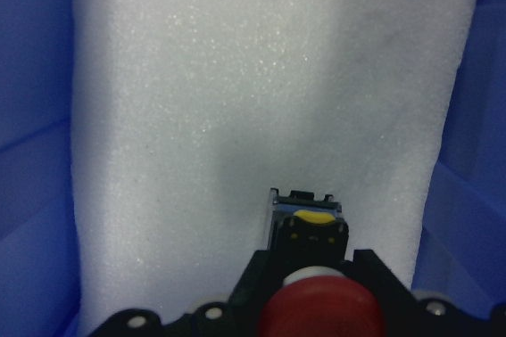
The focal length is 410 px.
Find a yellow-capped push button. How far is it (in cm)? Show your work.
Pixel: (311, 217)
Edges: (294, 215), (335, 220)
Apparent span = √((335 − 294)² + (220 − 215)²) = 41 px
Actual span ≈ 1.5 cm
Depth = focal length × actual span ÷ apparent span = 410 × 1.5 ÷ 41 = 15.0 cm
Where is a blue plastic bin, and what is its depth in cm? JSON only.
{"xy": [493, 245], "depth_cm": 14.4}
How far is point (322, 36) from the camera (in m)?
0.177
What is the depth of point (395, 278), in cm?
12.5
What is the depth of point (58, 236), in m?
0.185
